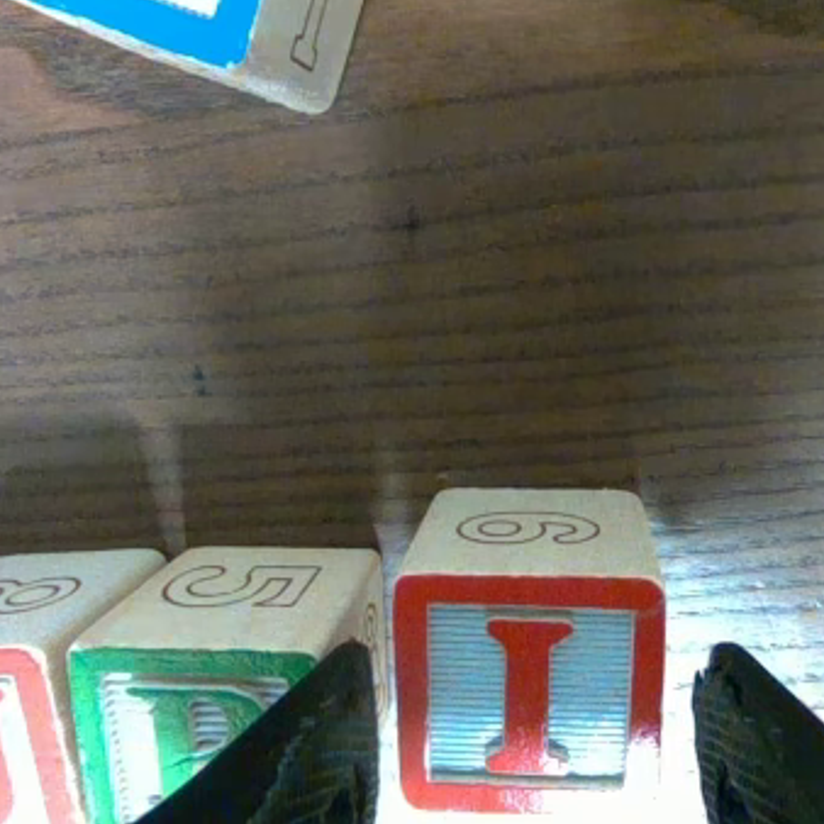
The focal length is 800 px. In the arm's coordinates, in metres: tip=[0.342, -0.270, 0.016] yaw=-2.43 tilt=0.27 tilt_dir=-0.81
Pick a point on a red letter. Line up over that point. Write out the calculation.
Red letter: at (527, 637)
Spot straight below the gripper: (522, 690)
Error right in the picture ≈ 0.001 m
Error up in the picture ≈ 0.010 m
Picture right, in the arm's axes = (cos(yaw), sin(yaw)) = (cos(-2.43), sin(-2.43)) = (-0.757, -0.653)
Picture up, in the arm's axes = (-sin(yaw), cos(yaw)) = (0.653, -0.757)
Move = error right × picture right + error up × picture up = 0.001 × (-0.757, -0.653) + 0.010 × (0.653, -0.757) = (0.006, -0.008) m
Target = tip + move = (0.342, -0.270) + (0.006, -0.008) = (0.348, -0.278) m
Distance to move = √(0.006² + (-0.008)²) = 0.010 m
Lined up before moving (within 0.02 m)? 0.010 < 0.02, so yes
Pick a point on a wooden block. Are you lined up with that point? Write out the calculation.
Wooden block: at (235, 620)
Spot straight below the gripper: (522, 690)
Error right in the picture ≈ -0.035 m
Error up in the picture ≈ 0.007 m
Picture right, in the arm's axes = (cos(yaw), sin(yaw)) = (cos(-2.43), sin(-2.43)) = (-0.757, -0.653)
Picture up, in the arm's axes = (-sin(yaw), cos(yaw)) = (0.653, -0.757)
Move = error right × picture right + error up × picture up = -0.035 × (-0.757, -0.653) + 0.007 × (0.653, -0.757) = (0.031, 0.018) m
Target = tip + move = (0.342, -0.270) + (0.031, 0.018) = (0.373, -0.252) m
Distance to move = √(0.031² + 0.018²) = 0.036 m
Lined up (within 0.02 m)? 0.036 ≥ 0.02, so no
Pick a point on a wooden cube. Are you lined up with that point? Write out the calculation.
Wooden cube: at (249, 28)
Spot straight below the gripper: (522, 690)
Error right in the picture ≈ -0.027 m
Error up in the picture ≈ 0.072 m
Picture right, in the arm's axes = (cos(yaw), sin(yaw)) = (cos(-2.43), sin(-2.43)) = (-0.757, -0.653)
Picture up, in the arm's axes = (-sin(yaw), cos(yaw)) = (0.653, -0.757)
Move = error right × picture right + error up × picture up = -0.027 × (-0.757, -0.653) + 0.072 × (0.653, -0.757) = (0.067, -0.037) m
Target = tip + move = (0.342, -0.270) + (0.067, -0.037) = (0.409, -0.307) m
Distance to move = √(0.067² + (-0.037)²) = 0.077 m
Lined up (within 0.02 m)? 0.077 ≥ 0.02, so no
